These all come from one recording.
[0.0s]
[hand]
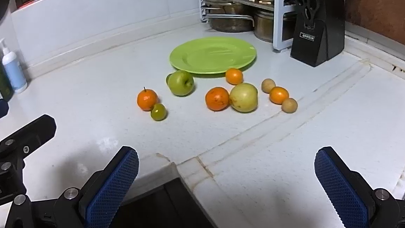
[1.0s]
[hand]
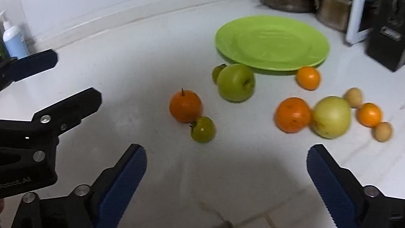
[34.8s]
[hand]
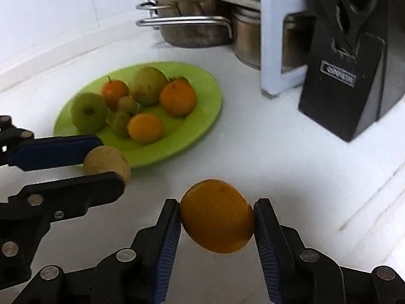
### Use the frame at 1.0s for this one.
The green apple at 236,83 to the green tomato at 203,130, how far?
74 millimetres.

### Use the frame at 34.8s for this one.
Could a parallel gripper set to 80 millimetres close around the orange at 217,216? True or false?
True.

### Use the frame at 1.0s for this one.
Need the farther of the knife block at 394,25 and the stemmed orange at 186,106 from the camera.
The knife block.

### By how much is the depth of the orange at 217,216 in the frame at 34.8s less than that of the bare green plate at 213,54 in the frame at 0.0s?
466 millimetres.

